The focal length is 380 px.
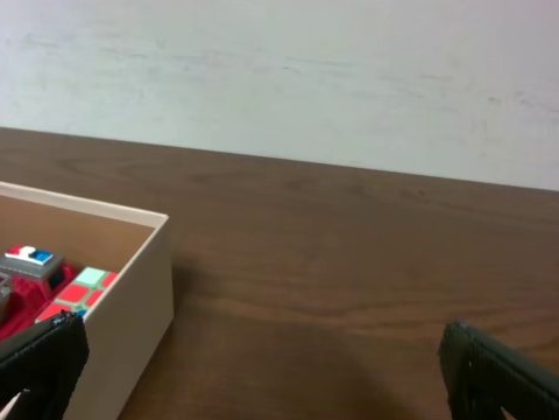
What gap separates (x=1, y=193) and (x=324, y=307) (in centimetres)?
27.5

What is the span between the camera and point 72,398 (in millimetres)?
169

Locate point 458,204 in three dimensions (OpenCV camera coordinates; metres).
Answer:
(0.248, -0.007, 0.538)

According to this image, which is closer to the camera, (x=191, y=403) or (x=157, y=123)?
(x=191, y=403)

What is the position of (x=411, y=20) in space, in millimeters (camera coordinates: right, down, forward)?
(170, -244, 492)

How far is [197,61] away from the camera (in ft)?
1.762

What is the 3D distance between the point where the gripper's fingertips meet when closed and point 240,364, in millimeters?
204

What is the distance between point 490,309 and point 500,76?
13.05 inches

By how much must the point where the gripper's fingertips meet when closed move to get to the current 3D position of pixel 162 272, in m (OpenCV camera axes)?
(-0.078, 0.010, 0.170)

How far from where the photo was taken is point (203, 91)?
558 mm

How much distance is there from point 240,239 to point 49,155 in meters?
0.340

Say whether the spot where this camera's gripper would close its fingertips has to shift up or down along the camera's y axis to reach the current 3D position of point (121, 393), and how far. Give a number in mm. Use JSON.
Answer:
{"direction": "down", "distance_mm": 81}

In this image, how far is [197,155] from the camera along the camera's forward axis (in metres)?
0.585

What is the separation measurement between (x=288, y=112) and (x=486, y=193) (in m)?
0.321

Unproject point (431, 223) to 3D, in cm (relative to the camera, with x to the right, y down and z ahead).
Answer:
(19.1, 1.7, 48.6)

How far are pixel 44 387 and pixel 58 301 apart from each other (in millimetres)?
179

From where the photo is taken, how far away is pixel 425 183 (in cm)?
58.6

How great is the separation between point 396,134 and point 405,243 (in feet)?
0.658

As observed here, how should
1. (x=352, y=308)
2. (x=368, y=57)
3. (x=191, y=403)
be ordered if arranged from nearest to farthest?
(x=191, y=403) → (x=352, y=308) → (x=368, y=57)

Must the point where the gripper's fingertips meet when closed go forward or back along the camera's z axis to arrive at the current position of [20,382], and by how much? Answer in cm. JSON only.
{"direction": "back", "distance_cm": 2.5}

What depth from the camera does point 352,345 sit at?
0.309m

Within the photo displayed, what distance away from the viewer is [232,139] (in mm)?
595

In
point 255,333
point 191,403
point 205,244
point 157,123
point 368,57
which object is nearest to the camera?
point 191,403

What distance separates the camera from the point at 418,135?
57.2 cm

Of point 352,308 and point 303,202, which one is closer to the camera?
point 352,308

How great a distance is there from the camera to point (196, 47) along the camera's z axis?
0.527 meters

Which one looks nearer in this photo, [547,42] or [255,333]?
[255,333]
